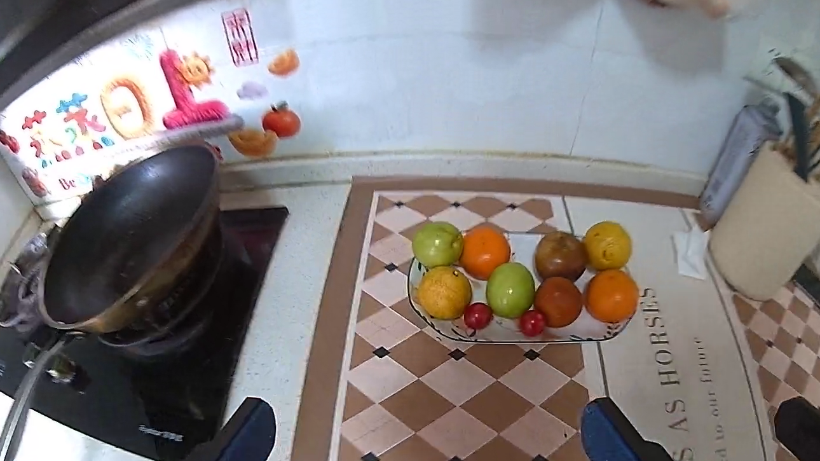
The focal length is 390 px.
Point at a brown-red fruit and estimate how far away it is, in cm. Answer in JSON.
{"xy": [559, 302], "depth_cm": 39.2}
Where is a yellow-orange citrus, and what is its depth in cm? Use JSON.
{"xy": [443, 292], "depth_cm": 40.2}
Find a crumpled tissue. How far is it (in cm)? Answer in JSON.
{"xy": [689, 254], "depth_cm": 47.3}
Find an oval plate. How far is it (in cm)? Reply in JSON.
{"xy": [551, 337], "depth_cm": 41.0}
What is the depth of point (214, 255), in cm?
43.8
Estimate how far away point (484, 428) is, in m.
0.372
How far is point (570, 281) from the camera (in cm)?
41.0
